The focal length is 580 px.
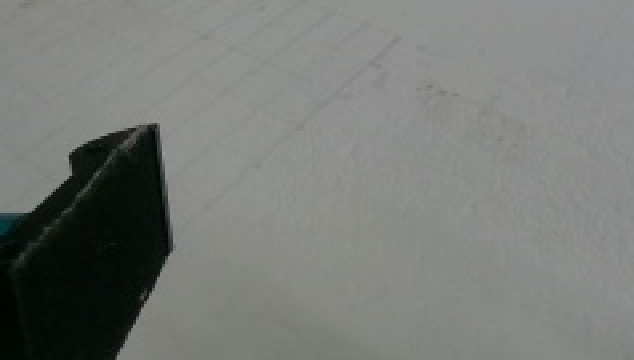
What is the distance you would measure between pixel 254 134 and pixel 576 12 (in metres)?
0.162

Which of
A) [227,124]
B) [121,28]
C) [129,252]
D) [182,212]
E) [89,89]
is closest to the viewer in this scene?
[129,252]

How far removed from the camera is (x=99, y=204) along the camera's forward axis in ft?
0.257

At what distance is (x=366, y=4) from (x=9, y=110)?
166 mm

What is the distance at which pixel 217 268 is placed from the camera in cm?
18.2

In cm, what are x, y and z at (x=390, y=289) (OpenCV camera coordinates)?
(2.2, 3.2, 17.1)

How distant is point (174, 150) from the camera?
8.64 inches

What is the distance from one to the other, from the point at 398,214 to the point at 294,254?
0.118ft

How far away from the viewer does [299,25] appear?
270 millimetres

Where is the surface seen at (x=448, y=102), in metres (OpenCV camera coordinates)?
(0.052, -0.030, 0.224)

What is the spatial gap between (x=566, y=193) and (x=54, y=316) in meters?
0.164

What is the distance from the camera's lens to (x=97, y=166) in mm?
80

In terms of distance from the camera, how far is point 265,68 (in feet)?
0.820

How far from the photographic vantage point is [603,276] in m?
0.167

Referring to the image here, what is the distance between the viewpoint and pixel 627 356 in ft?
0.494

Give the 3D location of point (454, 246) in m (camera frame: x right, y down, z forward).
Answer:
(0.043, 0.020, 0.179)

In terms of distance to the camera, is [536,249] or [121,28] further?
[121,28]

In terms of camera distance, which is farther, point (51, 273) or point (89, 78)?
point (89, 78)

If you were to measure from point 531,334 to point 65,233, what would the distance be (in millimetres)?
129

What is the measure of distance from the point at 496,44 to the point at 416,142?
0.073 m

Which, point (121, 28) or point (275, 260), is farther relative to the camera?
point (121, 28)

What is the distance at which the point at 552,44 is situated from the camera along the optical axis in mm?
243

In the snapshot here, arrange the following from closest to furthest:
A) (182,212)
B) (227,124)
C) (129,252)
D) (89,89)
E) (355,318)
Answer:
(129,252), (355,318), (182,212), (227,124), (89,89)
